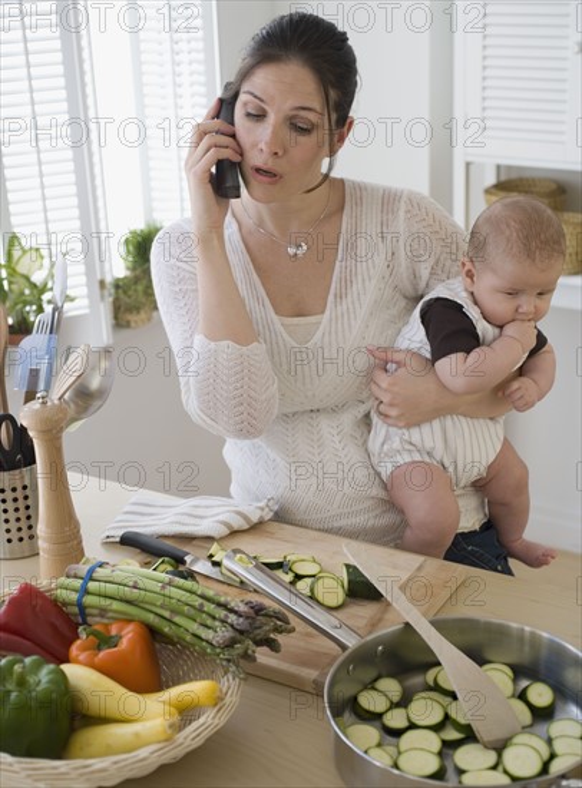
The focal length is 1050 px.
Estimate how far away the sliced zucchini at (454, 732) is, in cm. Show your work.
Endpoints: (445, 723), (465, 738)
Physical span ~ 2.8 cm
Apparent span = sqrt((465 - 445)**2 + (738 - 723)**2) = 25 px
Distance from the camera = focal length * physical span / apparent span = 1050 * 2.8 / 25 = 117.6 cm
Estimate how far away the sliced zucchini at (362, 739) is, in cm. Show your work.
Endpoints: (346, 736), (380, 736)
Physical span ~ 3.8 cm
Apparent span = 380 - 346 = 34 px
Distance from the camera = focal length * physical span / apparent span = 1050 * 3.8 / 34 = 117.4 cm
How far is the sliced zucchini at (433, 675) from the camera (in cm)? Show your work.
Endpoints: (439, 665), (432, 688)
Physical span ~ 2.9 cm
Apparent span = sqrt((439 - 432)**2 + (688 - 665)**2) = 24 px
Distance from the camera = focal length * physical span / apparent span = 1050 * 2.9 / 24 = 126.9 cm
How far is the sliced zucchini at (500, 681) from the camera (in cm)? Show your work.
Endpoints: (485, 665), (512, 697)
Physical span ~ 4.9 cm
Apparent span = sqrt((512 - 485)**2 + (697 - 665)**2) = 42 px
Distance from the camera = focal length * physical span / apparent span = 1050 * 4.9 / 42 = 122.5 cm
